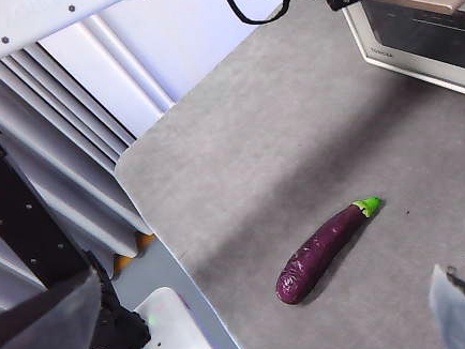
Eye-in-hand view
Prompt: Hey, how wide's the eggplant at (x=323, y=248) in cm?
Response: 3.8

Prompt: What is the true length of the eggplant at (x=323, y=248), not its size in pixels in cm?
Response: 15.7

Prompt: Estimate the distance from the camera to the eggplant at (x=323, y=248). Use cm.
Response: 56.0

